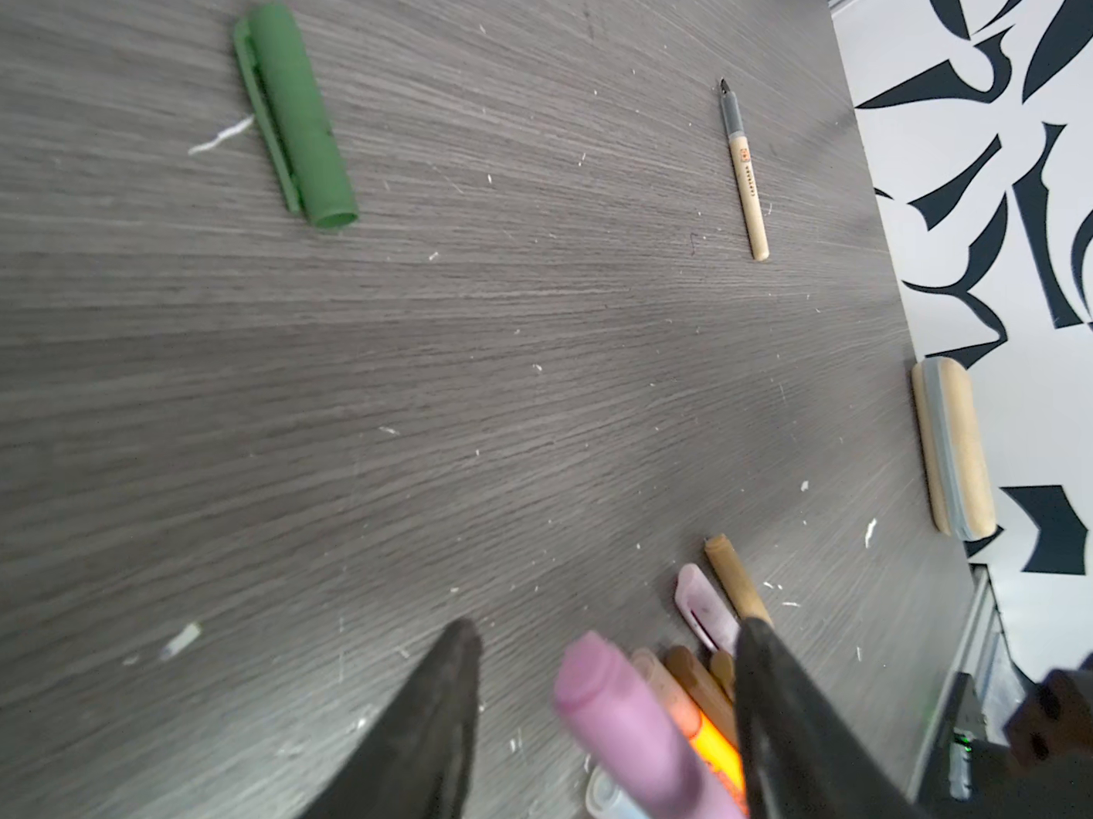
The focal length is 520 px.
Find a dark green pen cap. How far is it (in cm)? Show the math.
Location: (293, 117)
Edge pixels: (261, 129), (324, 108)
Span in pixels = √((324 − 261)² + (129 − 108)²) = 66 px
Physical span ≈ 1.8 cm
Distance from the camera = focal length × physical span / span in pixels = 520 × 1.8 / 66 = 14.2 cm
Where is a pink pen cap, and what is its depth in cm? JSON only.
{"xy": [658, 786], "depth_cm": 7.8}
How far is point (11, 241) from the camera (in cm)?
10.6
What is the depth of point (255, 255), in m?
0.14
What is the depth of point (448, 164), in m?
0.19
